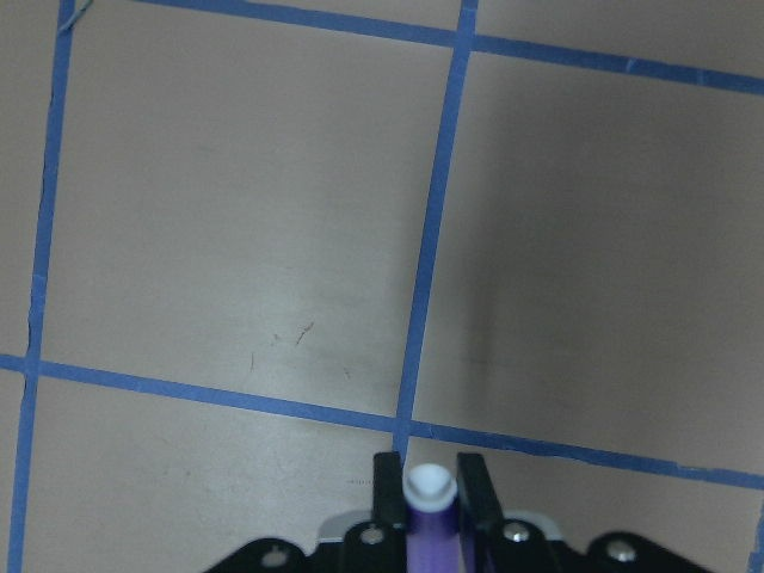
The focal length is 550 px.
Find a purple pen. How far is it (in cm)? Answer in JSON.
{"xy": [427, 484], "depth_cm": 13.8}
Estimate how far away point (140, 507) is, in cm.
36.5
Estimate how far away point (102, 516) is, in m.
0.367
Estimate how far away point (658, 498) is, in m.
0.355
